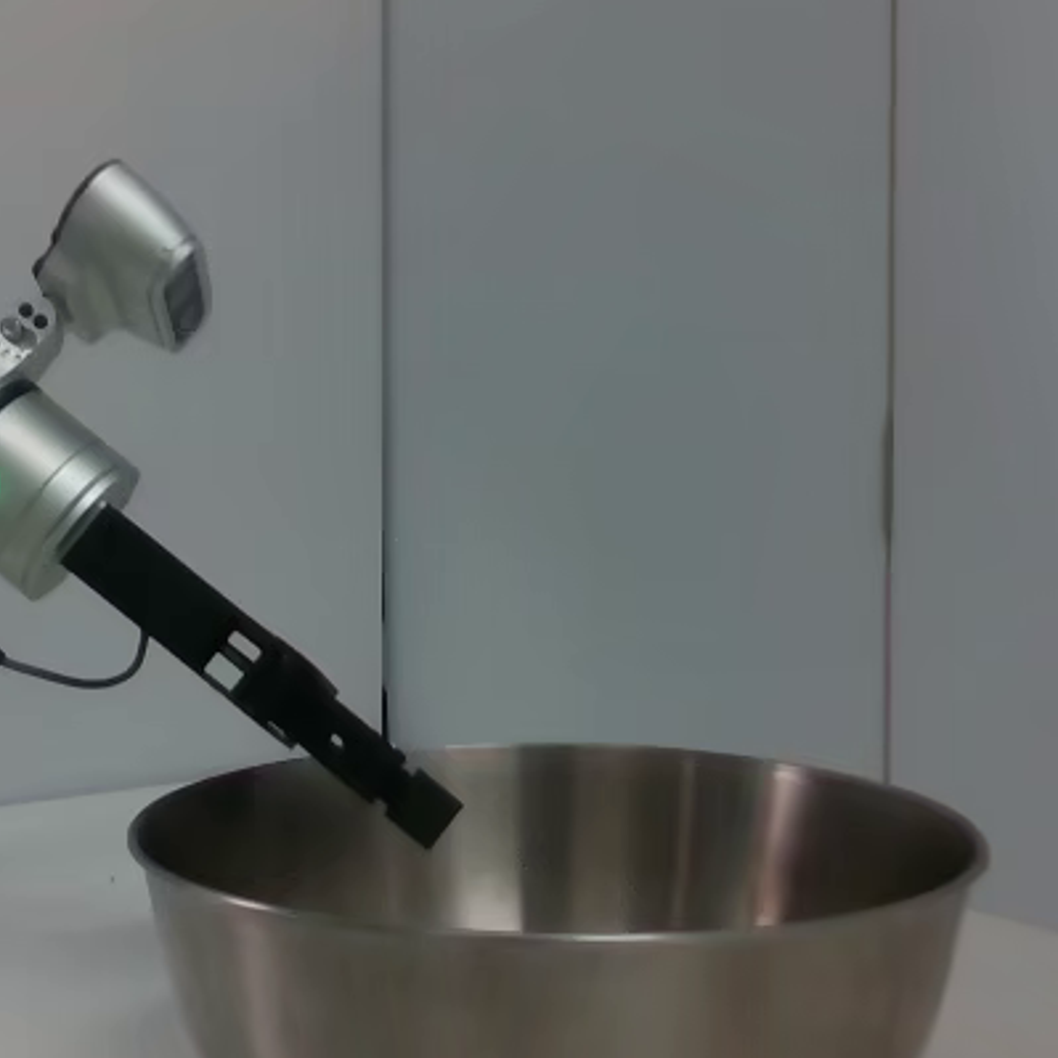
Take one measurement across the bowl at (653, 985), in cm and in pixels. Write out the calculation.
True span ≈ 17.3 cm
Opposite edges: (173, 977), (945, 977)
Span in pixels = 945 - 173 = 772 px
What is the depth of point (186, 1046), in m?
0.511
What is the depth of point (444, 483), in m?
0.959
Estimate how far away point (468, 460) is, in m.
0.936
